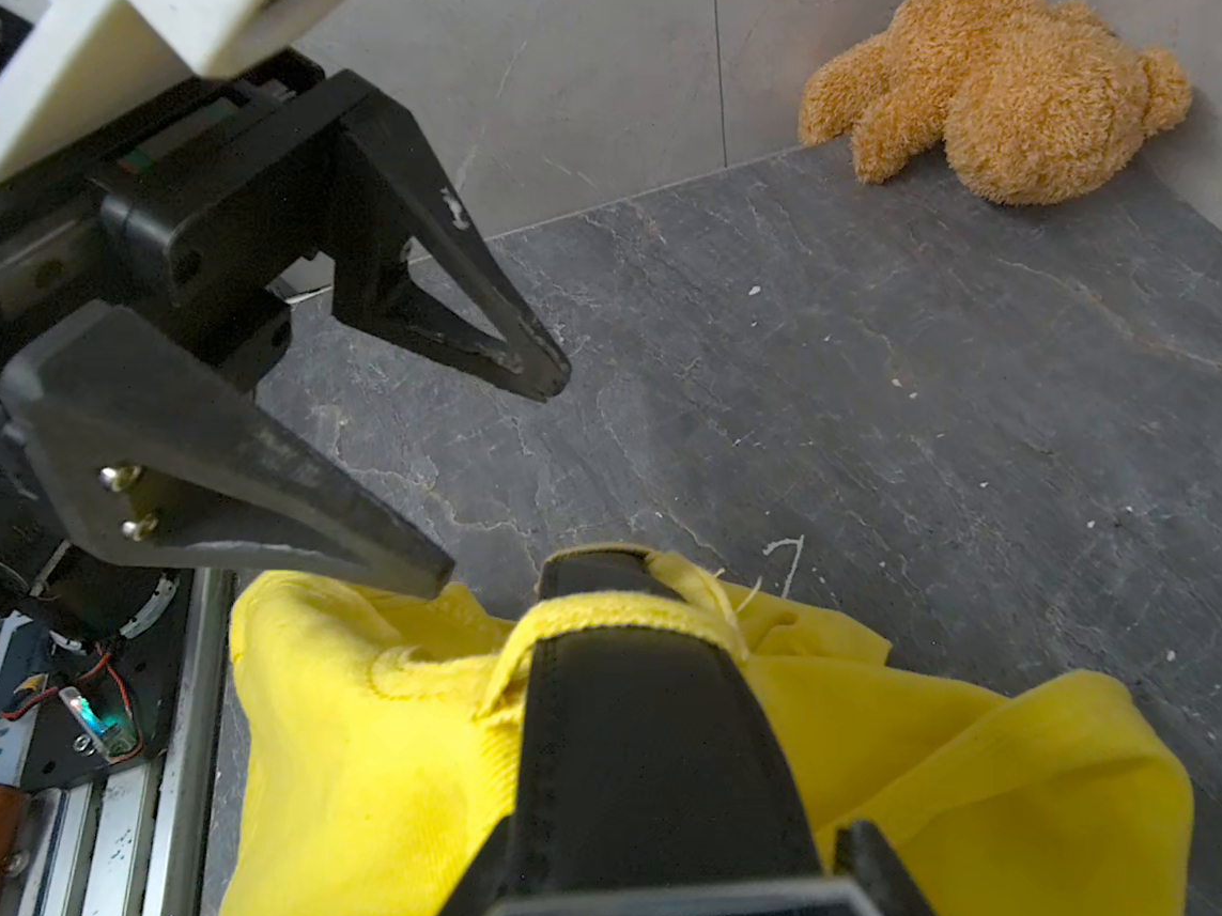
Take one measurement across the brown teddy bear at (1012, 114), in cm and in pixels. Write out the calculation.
Real size ≈ 21.4 cm
Opposite edges: (877, 35), (1114, 174)
Size in pixels = √((1114 − 877)² + (174 − 35)²) = 275 px
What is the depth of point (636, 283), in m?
0.555
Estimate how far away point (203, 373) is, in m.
0.136
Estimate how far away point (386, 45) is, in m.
0.555
